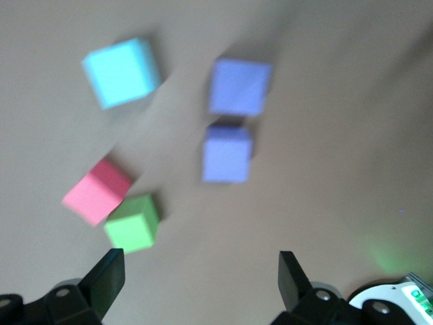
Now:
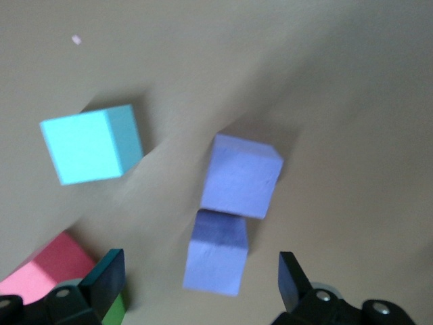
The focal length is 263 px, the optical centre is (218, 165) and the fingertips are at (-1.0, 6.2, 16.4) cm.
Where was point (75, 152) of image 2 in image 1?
[113, 77]
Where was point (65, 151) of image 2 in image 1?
[106, 77]
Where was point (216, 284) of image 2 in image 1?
[229, 172]
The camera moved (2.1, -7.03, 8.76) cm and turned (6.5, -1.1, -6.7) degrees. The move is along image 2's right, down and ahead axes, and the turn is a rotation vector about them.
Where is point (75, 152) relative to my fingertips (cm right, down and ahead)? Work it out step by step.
In image 1: (113, 77)
Lens distortion: small
With the camera's turn undone = (113, 77) rotated by (-6.5, 1.1, 6.7) degrees = (131, 99)
Parallax in x = 131 - 75 = 56 px
Pixels from centre = 131 - 218 = -87 px
Depth = (focal length · move right - pixels from centre · move ahead) / parallax = (263 · 2.1 - (-87) · 8.76) / 56 = (552.3 - (-762.12)) / 56 = 1314.42 / 56 = 23.5 cm
Right of the camera ≈ -13.0 cm
Down from the camera ≈ -1.1 cm
From the fingertips = (right, down, depth) - fingertips = (-13.0, -1.1, 23.5) - (-1.0, 6.2, 16.4) = (-12.0, -7.3, 7.1) cm
Is that point where the fingertips would close? no
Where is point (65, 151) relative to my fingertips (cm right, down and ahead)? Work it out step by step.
In image 1: (106, 77)
Lens distortion: small
With the camera's turn undone = (106, 77) rotated by (-6.5, 1.1, 6.7) degrees = (124, 98)
Parallax in x = 124 - 65 = 59 px
Pixels from centre = 124 - 218 = -94 px
Depth = (focal length · move right - pixels from centre · move ahead) / parallax = (263 · 2.1 - (-94) · 8.76) / 59 = (552.3 - (-823.44)) / 59 = 1375.74 / 59 = 23.3 cm
Right of the camera = (x - centre x) · depth / focal length = (65 - 218) · 23.3 / 263 = -13.6 cm
Down from the camera = (y - centre y) · depth / focal length = (151 - 165) · 23.3 / 263 = -1.2 cm
From the fingertips = (right, down, depth) - fingertips = (-13.6, -1.2, 23.3) - (-1.0, 6.2, 16.4) = (-12.6, -7.4, 6.9) cm
Is that point where the fingertips would close? no
